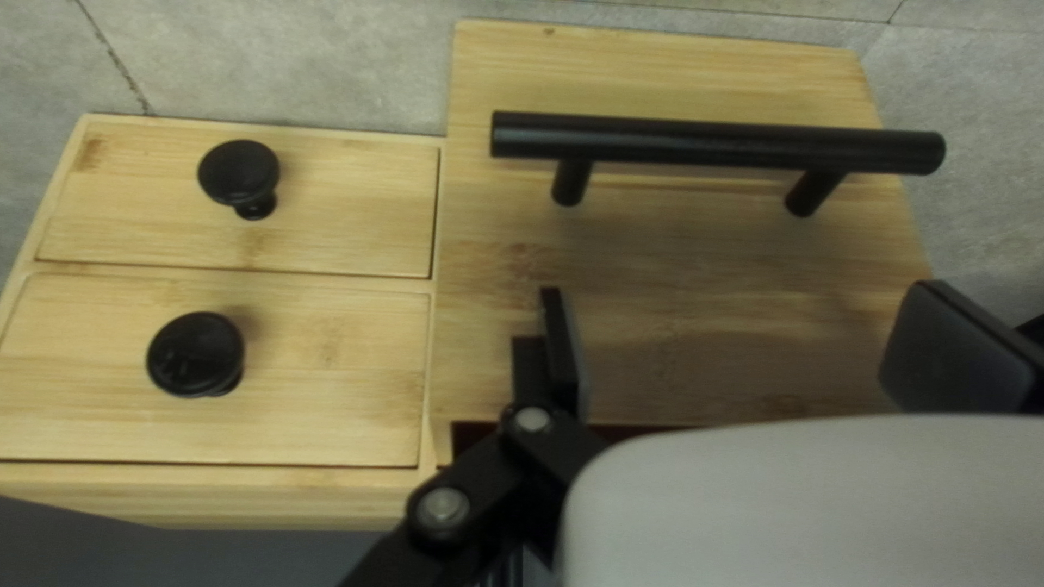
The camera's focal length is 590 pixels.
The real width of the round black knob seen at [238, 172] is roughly 0.030 m.
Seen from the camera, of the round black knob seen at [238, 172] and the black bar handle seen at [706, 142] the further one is the round black knob.
